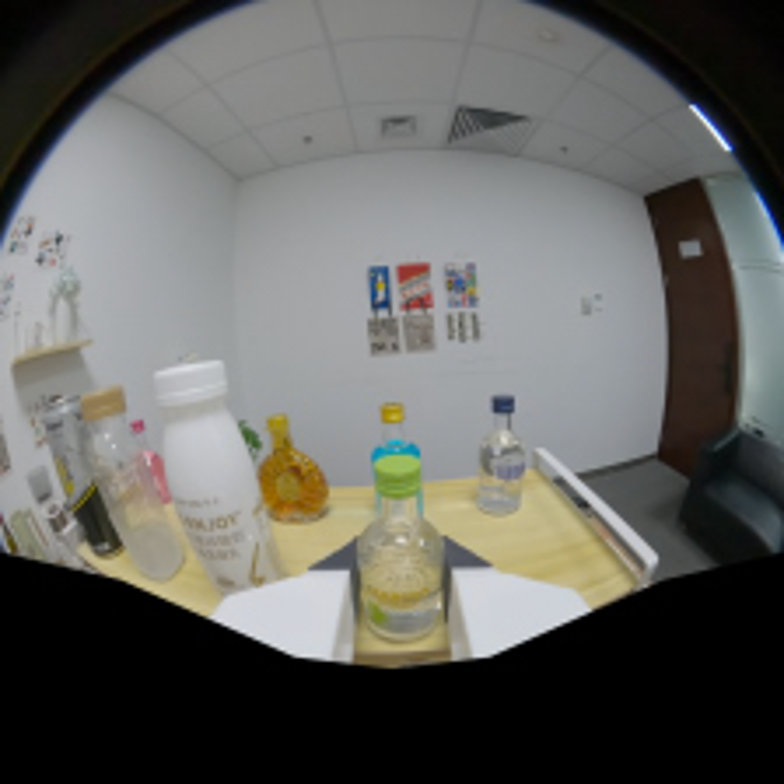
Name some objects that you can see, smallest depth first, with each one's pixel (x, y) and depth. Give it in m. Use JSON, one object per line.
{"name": "white plastic bottle", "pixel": [211, 477], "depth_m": 0.118}
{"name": "clear bottle with blue cap", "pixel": [502, 456], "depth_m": 0.223}
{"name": "amber glass bottle", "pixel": [295, 488], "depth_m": 0.237}
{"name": "pink bottle", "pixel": [155, 463], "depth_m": 0.252}
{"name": "colorful wall poster", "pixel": [379, 274], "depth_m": 1.832}
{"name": "colorful wall poster", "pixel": [460, 281], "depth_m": 1.833}
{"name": "colorful wall poster", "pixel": [414, 281], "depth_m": 1.840}

